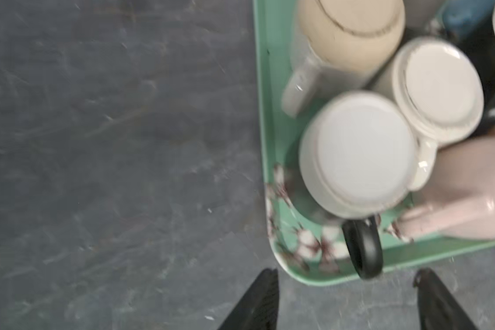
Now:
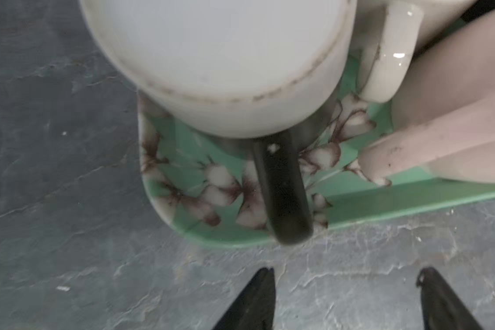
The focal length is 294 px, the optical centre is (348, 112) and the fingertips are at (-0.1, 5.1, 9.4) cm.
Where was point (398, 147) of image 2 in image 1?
[426, 219]
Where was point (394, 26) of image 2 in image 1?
[423, 151]
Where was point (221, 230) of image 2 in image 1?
[311, 275]
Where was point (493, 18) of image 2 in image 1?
[473, 146]
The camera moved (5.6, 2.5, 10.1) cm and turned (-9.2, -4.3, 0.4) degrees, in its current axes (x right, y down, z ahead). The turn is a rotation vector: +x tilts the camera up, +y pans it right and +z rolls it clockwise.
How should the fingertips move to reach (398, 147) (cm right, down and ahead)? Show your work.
Same point in image 1: (426, 219)
Lens distortion: small
Without the rotation = (426, 219) rotated by (9.2, 4.3, -0.4) degrees = (447, 169)
Parallax in x = 447 - 398 = 49 px
Pixels from centre = 447 - 348 = 99 px
Depth = (focal length * move right - pixels from centre * move ahead) / parallax = (294 * 5.6 - 99 * 10.1) / 49 = (1646.4 - 999.9) / 49 = 646.5 / 49 = 13.2 cm
Right of the camera = (x - centre x) * depth / focal length = (398 - 348) * 13.2 / 294 = 2.2 cm
Down from the camera = (y - centre y) * depth / focal length = (147 - 112) * 13.2 / 294 = 1.6 cm
From the fingertips = (right, down, depth) - fingertips = (2.2, 1.6, 13.2) - (-0.1, 5.1, 9.4) = (2.3, -3.5, 3.8) cm
Between the fingers? no
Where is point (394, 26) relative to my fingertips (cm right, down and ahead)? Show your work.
Same point in image 1: (423, 151)
Lens distortion: small, but non-square pixels can throw off triangulation
Depth: about 12.2 cm
Right of the camera: about 1.9 cm
Down from the camera: about -3.4 cm
From the fingertips = (right, down, depth) - fingertips = (1.9, -3.4, 12.2) - (-0.1, 5.1, 9.4) = (2.0, -8.5, 2.8) cm
Between the fingers? no
